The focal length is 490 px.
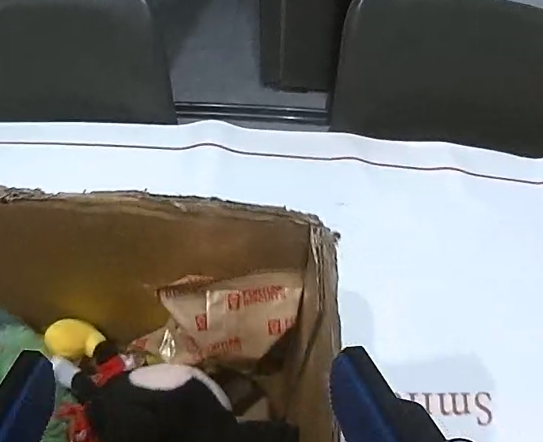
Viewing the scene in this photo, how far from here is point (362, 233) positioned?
0.381 m

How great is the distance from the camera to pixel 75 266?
22.6 cm

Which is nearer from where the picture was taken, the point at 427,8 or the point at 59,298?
the point at 59,298

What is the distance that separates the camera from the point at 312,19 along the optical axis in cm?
145.9

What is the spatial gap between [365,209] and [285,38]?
127.5 cm

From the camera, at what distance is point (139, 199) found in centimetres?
19.4

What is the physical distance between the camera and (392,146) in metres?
0.446

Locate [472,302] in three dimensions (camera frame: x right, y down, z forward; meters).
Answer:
(0.155, 0.060, 0.345)

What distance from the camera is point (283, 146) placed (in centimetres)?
44.0

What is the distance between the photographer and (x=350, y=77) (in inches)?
18.29

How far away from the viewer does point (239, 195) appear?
0.399 metres

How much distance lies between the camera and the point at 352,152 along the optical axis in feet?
1.435

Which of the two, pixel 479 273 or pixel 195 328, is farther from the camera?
pixel 479 273

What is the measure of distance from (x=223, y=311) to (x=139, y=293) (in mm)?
61

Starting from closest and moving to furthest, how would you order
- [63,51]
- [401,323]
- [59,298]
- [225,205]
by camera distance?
1. [225,205]
2. [59,298]
3. [401,323]
4. [63,51]

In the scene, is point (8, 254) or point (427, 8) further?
point (427, 8)

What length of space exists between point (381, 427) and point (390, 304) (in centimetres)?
26.0

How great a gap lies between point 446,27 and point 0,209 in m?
0.441

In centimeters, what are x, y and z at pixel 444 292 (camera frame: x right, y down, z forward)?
(13.2, 5.3, 34.9)

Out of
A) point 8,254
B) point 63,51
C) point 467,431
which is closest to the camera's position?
point 8,254

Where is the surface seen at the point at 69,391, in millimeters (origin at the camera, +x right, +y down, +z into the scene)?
(-103, 90, 226)

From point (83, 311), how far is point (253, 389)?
10.9cm

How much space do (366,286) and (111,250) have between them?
200 mm
